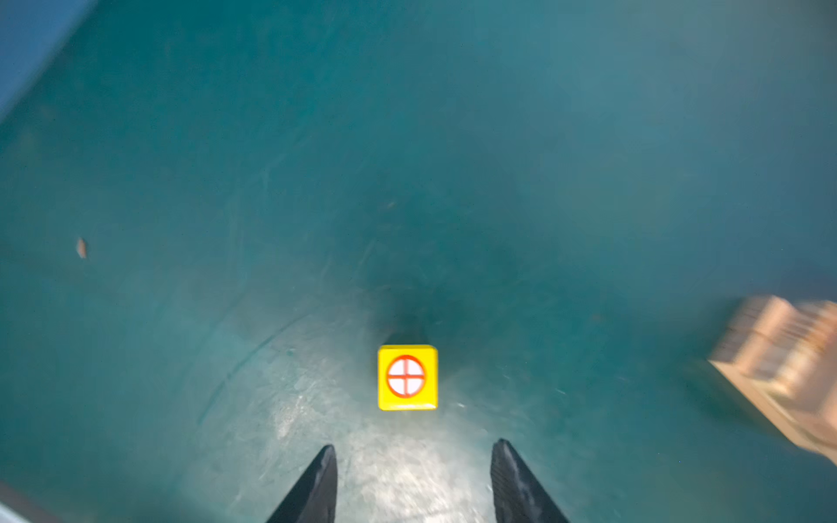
the yellow cube range from camera = 14.7 cm
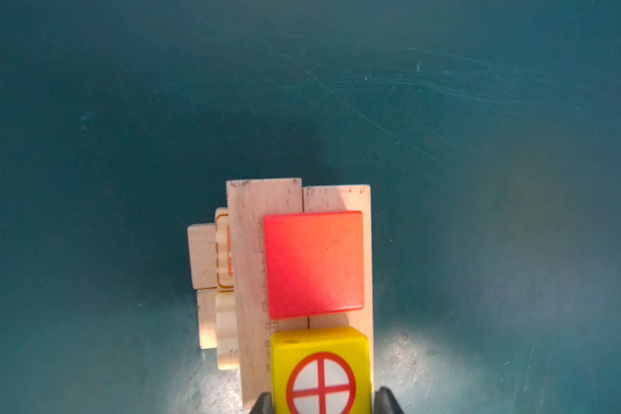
the red cube at x=314, y=244 range from camera = 9.5 cm
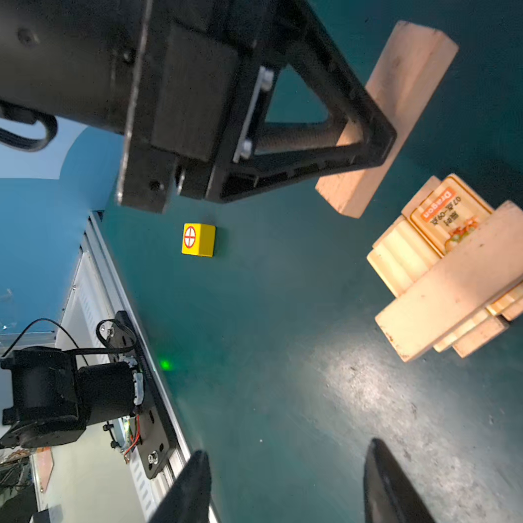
the plank at x=506, y=250 range from camera = 13.2 cm
